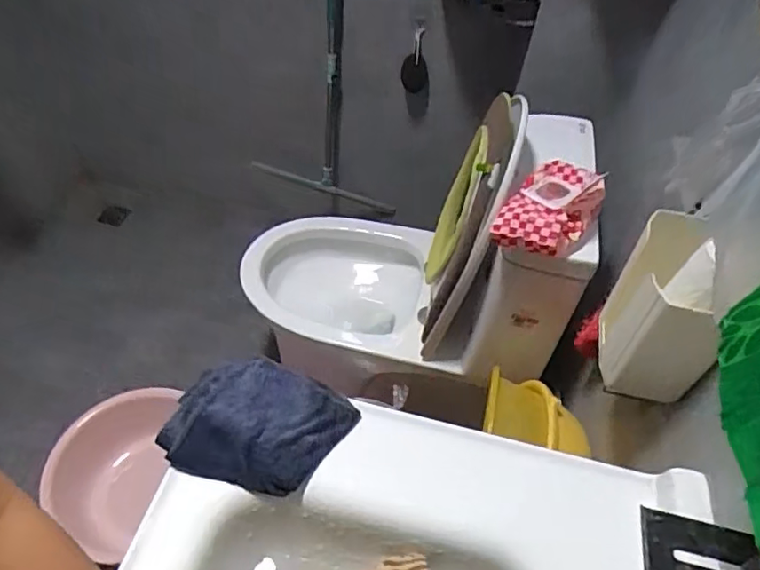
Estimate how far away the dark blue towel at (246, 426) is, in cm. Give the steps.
Edge pixels: (187, 389), (317, 468)
Real size: about 15.5 cm
Apparent size = sqrt((317 - 187)^2 + (468 - 389)^2) = 152 px
Focal length: about 580 px
Depth = focal length * real size / apparent size = 580 * 15.5 / 152 = 59.1 cm
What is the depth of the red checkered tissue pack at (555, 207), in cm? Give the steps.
Edge pixels: (509, 197), (593, 222)
Real size: about 13.3 cm
Apparent size = sqrt((593 - 509)^2 + (222 - 197)^2) = 88 px
Depth = focal length * real size / apparent size = 580 * 13.3 / 88 = 87.7 cm
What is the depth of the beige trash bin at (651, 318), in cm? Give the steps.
Edge pixels: (661, 209), (660, 403)
Real size: about 21.1 cm
Apparent size = sqrt((661 - 660)^2 + (403 - 209)^2) = 194 px
Depth = focal length * real size / apparent size = 580 * 21.1 / 194 = 63.1 cm
